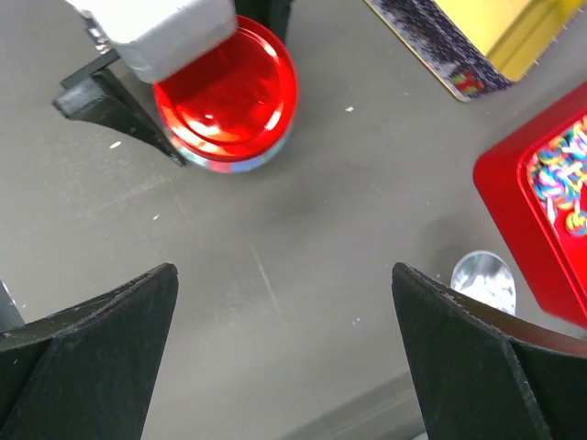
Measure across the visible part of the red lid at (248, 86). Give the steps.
True size ≈ 6.1 cm
Edges: (182, 140), (288, 55)
Apparent size = √((288 - 182)² + (140 - 55)²) = 136 px
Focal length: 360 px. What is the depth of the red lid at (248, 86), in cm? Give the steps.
Distance = focal length · true size / apparent size = 360 · 6.1 / 136 = 16.1 cm
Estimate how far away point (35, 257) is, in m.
0.268
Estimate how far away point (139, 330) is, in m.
0.112
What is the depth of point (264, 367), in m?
0.307
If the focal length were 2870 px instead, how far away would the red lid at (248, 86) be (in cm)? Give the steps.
Distance = focal length · true size / apparent size = 2870 · 6.1 / 136 = 128.7 cm
